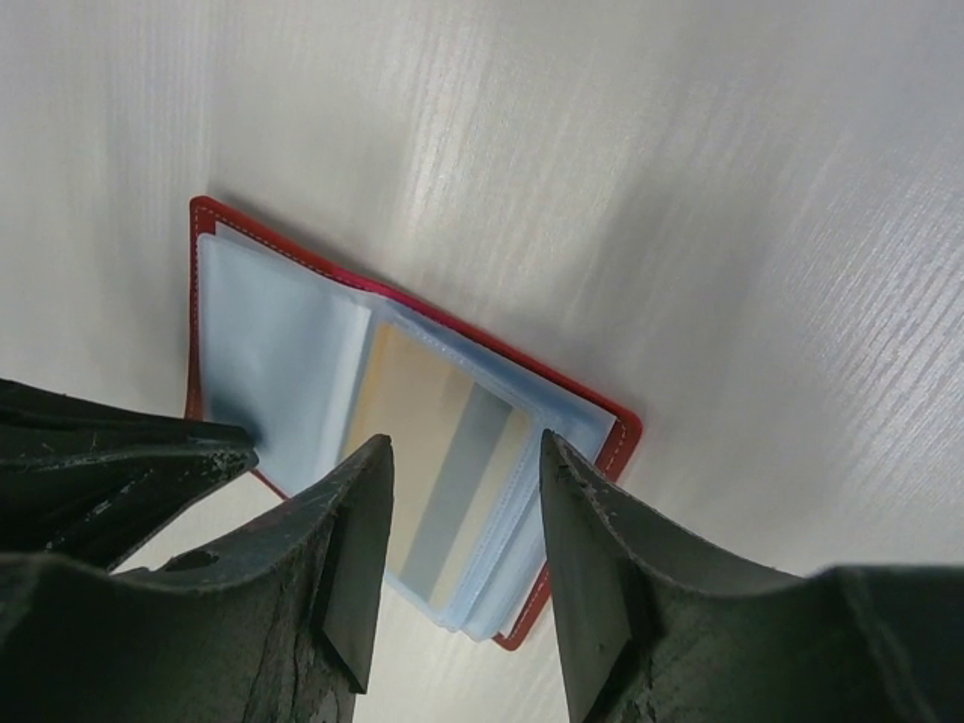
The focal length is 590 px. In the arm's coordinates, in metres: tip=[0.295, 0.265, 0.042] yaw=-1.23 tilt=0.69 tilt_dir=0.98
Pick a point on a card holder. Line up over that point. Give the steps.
Card holder: at (312, 354)
Going straight down, the gripper lands at: (496, 420)
Error right in the picture ≈ -0.067 m
Error up in the picture ≈ 0.009 m
Picture right, in the arm's axes = (cos(yaw), sin(yaw)) = (cos(-1.23), sin(-1.23)) = (0.334, -0.942)
Picture up, in the arm's axes = (-sin(yaw), cos(yaw)) = (0.942, 0.334)
Move = error right × picture right + error up × picture up = -0.067 × (0.334, -0.942) + 0.009 × (0.942, 0.334) = (-0.014, 0.066) m
Target = tip + move = (0.295, 0.265) + (-0.014, 0.066) = (0.281, 0.331) m
Length of the move = √((-0.014)² + 0.066²) = 0.067 m
Lined up before moving (within 0.02 m)? 0.067 ≥ 0.02, so no
